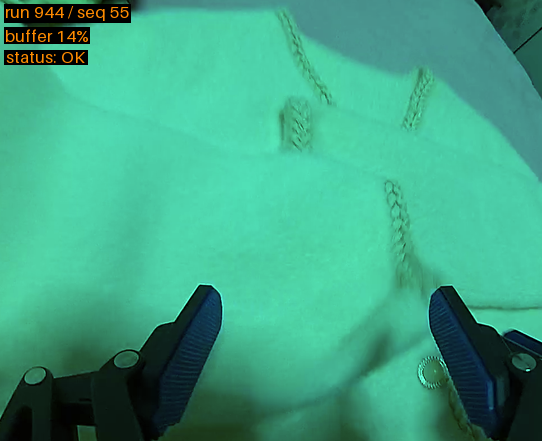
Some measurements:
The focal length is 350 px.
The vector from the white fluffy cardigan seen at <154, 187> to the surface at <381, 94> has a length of 9 inches.
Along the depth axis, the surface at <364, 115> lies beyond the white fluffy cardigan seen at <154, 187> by 4 inches.
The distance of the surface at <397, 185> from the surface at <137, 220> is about 7 inches.
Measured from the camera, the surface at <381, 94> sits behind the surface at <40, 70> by 5 inches.
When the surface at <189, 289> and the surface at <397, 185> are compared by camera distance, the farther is the surface at <397, 185>.
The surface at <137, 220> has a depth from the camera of 6 inches.
